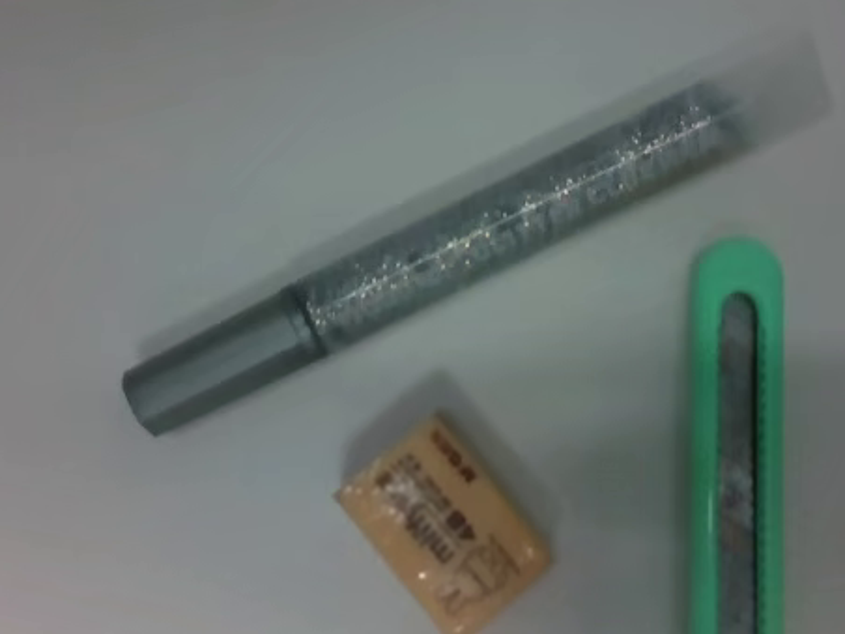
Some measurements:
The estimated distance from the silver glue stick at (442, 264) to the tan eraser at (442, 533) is 44 millimeters.
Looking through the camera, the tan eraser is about 184 millimeters away.
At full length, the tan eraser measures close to 32 millimeters.
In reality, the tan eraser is 22 millimeters wide.
